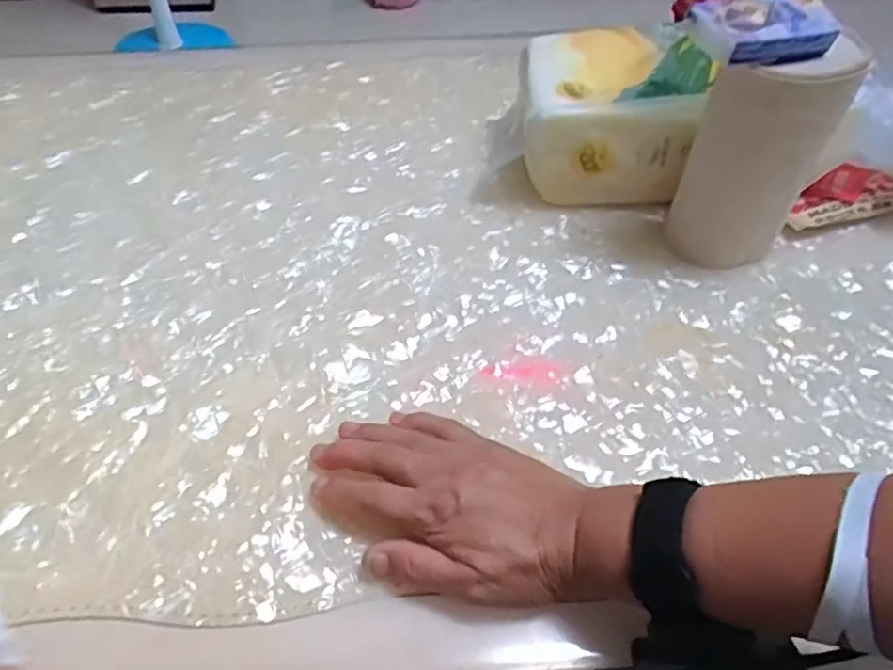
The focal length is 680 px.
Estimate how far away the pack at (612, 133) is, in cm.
57.1
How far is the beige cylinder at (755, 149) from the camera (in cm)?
48.1
